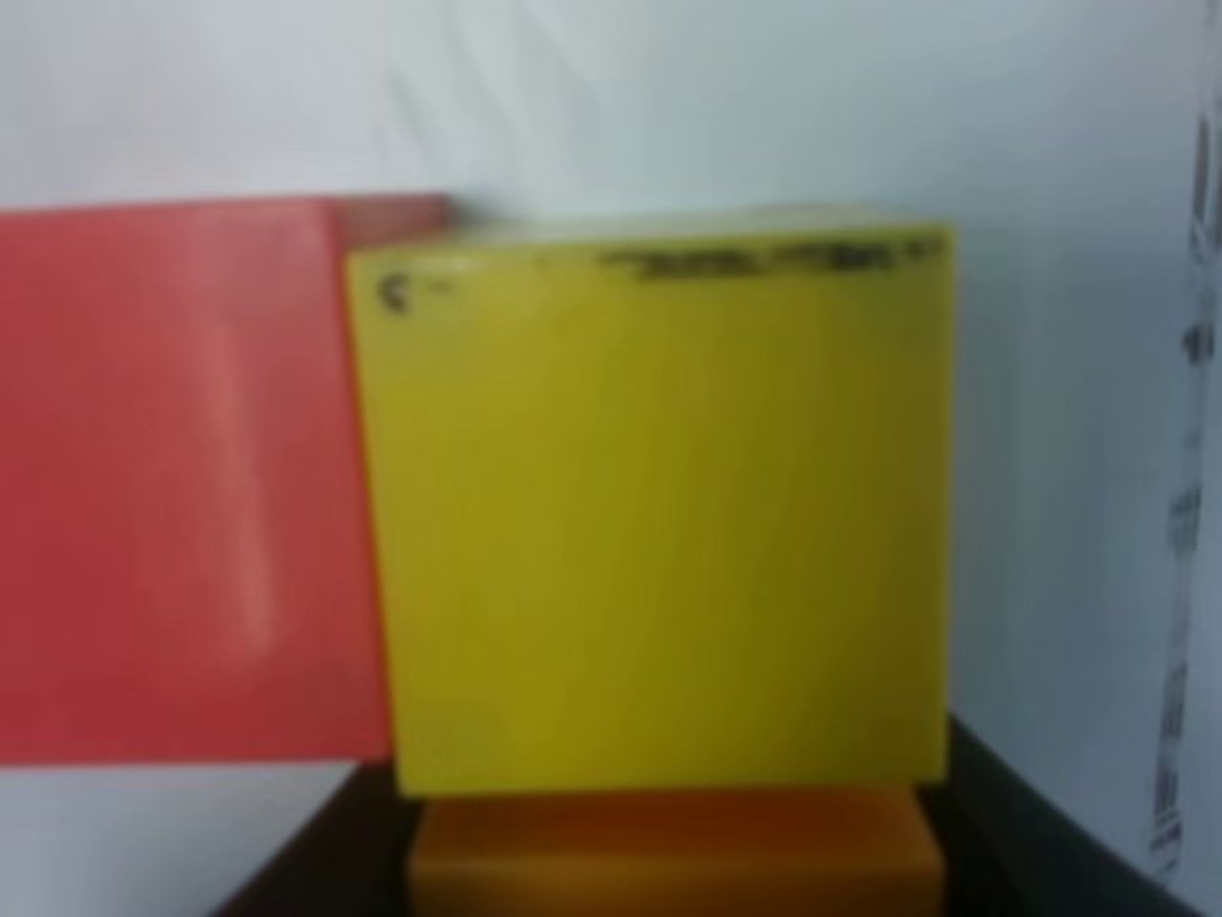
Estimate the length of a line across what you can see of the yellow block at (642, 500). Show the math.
True span: about 3.6 cm
Endpoints: (374, 508), (945, 492)
Apparent span = sqrt((945 - 374)^2 + (508 - 492)^2) = 571 px
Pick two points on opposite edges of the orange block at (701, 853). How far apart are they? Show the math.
True span: about 3.8 cm
Endpoints: (411, 853), (938, 853)
Apparent span = 938 - 411 = 527 px
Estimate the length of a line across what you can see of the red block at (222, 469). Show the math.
True span: about 3.8 cm
Endpoints: (222, 203), (222, 759)
Apparent span = 759 - 203 = 556 px
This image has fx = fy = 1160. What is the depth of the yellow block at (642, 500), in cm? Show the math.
Depth = focal length * true span / apparent span = 1160 * 3.6 / 571 = 7.3 cm
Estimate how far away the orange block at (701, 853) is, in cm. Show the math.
Depth = focal length * true span / apparent span = 1160 * 3.8 / 527 = 8.4 cm
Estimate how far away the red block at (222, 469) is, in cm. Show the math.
Depth = focal length * true span / apparent span = 1160 * 3.8 / 556 = 7.9 cm
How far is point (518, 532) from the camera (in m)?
0.075
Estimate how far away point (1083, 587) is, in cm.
11.6
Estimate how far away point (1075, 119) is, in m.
0.106
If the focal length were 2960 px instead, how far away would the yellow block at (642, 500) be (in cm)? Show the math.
Depth = focal length * true span / apparent span = 2960 * 3.6 / 571 = 18.7 cm
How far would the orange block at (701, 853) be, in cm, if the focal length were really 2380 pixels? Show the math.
Depth = focal length * true span / apparent span = 2380 * 3.8 / 527 = 17.2 cm
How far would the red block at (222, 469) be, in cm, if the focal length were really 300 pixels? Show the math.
Depth = focal length * true span / apparent span = 300 * 3.8 / 556 = 2.1 cm
